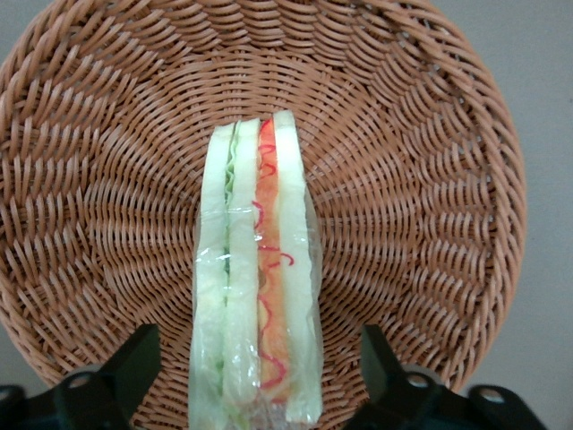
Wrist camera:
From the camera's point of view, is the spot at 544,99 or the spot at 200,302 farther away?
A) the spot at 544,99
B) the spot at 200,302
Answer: A)
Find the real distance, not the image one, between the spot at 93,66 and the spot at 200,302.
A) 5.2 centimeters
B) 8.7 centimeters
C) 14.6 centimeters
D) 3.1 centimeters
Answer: C)
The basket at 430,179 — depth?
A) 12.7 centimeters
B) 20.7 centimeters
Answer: B)
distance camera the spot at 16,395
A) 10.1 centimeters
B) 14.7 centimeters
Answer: A)
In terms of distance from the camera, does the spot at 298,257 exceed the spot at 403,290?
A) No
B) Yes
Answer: A)
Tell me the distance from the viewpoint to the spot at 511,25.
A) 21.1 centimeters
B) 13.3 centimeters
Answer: A)
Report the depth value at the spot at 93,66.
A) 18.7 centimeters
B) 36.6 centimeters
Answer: A)
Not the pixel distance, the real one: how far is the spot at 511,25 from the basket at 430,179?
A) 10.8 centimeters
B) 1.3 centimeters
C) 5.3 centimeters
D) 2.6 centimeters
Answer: A)
